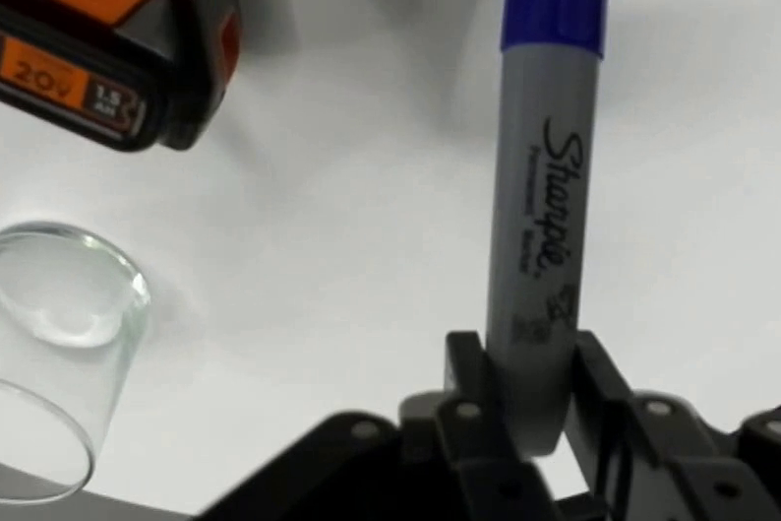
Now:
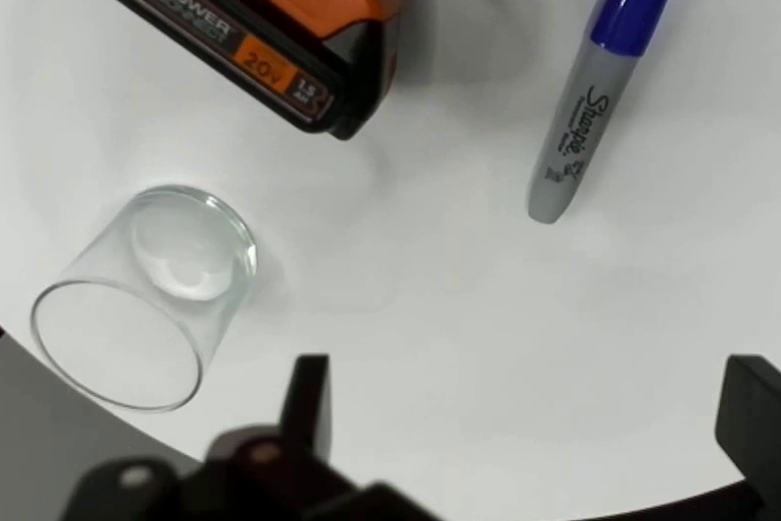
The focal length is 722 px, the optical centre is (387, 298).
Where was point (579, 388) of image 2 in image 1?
hidden
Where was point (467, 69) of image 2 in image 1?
[339, 26]
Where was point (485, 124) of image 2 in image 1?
[376, 90]
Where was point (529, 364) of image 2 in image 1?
hidden
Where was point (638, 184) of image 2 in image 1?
hidden
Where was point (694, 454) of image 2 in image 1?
hidden
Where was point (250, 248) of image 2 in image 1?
[135, 279]
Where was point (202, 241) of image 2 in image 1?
[72, 285]
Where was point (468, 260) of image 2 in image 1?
[393, 249]
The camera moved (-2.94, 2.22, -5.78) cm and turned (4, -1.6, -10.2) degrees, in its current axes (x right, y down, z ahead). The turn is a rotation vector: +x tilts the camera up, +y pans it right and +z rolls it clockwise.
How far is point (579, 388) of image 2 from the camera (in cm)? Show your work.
Same point in image 1: hidden, so can't triangulate
Depth ≈ 41.9 cm
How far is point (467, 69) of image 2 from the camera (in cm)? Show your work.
Same point in image 1: (339, 26)
Lens distortion: small
With the camera's turn undone = (339, 26) rotated by (-4, 1.6, 10.2) degrees = (403, 80)
Disparity in x = 403 - 467 = -64 px
Pixels from centre = 403 - 387 = 16 px
Depth = (focal length * move right - pixels from centre * move ahead) / disparity = (722 * (-2.94) - 16 * (-5.78)) / (-64) = (-2122.68 - (-92.48)) / (-64) = -2030.2 / (-64) = 31.7 cm
